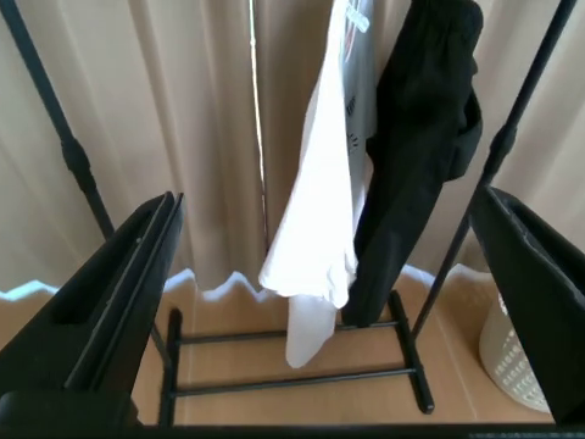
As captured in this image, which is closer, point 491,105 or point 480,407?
point 491,105

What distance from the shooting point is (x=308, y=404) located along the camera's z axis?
1.204 metres

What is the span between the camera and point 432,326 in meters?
1.385

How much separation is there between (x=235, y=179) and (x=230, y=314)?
0.573 m

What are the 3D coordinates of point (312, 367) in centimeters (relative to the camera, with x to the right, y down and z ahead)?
(6.4, 47.4, 127.2)

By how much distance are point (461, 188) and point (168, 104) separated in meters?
0.830

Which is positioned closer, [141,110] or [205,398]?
[141,110]

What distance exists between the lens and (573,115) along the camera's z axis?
0.965 meters

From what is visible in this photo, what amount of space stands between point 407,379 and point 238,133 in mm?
919

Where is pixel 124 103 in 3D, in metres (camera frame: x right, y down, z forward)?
(-0.366, -0.255, 0.871)

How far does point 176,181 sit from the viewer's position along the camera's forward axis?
1.046m

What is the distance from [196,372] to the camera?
4.224 feet

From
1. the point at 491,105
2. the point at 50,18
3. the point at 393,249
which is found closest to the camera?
the point at 393,249

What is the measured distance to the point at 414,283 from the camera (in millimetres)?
1515

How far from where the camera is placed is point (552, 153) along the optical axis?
1.056 m

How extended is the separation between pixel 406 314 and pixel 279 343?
46.0 cm

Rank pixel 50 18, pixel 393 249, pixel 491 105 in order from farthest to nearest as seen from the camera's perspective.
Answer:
1. pixel 491 105
2. pixel 50 18
3. pixel 393 249

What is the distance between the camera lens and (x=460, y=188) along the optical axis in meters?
1.155

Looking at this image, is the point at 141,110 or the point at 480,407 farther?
the point at 480,407

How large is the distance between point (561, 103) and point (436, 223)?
1.580 ft

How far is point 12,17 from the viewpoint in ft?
1.607

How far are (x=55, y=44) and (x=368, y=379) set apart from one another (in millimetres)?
1197

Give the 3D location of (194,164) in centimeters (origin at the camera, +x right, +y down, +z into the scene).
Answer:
(-25.0, -14.2, 101.8)
